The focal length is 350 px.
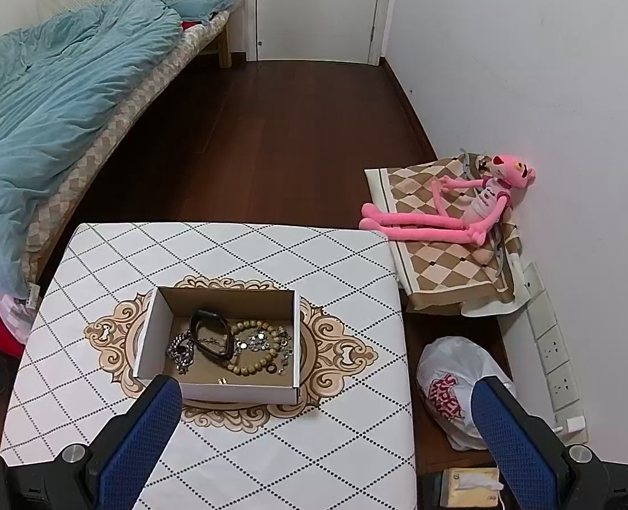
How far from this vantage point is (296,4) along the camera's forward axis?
1.883 metres

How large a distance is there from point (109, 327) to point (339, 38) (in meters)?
2.356

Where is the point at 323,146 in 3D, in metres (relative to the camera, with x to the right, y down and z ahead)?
(0.042, -0.484, 1.508)

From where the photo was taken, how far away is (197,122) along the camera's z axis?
5.302ft

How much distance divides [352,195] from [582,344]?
960 millimetres

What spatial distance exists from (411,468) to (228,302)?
0.301m

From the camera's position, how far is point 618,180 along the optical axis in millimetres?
443

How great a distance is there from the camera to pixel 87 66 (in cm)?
78.7

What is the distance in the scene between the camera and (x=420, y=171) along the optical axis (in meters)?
0.993

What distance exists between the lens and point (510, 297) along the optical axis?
763 millimetres

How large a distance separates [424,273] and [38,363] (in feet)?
2.657

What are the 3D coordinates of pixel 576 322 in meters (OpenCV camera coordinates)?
(0.535, 0.129, 0.557)

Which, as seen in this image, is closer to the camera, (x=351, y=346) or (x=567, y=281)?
(x=351, y=346)

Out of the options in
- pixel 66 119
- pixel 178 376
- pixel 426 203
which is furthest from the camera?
pixel 426 203

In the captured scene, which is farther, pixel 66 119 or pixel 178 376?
pixel 66 119

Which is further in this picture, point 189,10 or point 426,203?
point 189,10

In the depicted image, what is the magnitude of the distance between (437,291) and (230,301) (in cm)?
52.7

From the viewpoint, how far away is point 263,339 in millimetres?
436

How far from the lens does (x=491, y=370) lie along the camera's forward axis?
69.6cm

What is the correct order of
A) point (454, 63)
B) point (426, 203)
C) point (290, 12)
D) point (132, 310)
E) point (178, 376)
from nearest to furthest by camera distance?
1. point (178, 376)
2. point (132, 310)
3. point (426, 203)
4. point (454, 63)
5. point (290, 12)

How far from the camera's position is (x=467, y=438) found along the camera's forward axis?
2.220 feet

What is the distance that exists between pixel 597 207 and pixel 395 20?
6.432 feet

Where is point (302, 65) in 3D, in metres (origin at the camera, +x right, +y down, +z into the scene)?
(-0.089, -1.313, 2.165)
